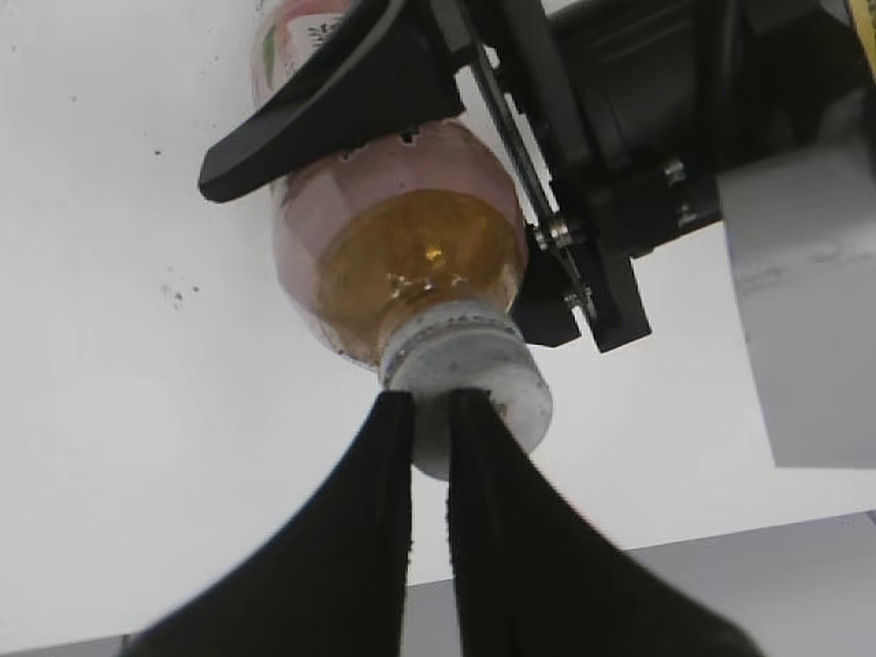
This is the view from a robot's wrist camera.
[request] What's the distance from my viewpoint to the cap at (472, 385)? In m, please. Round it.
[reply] 0.11 m.
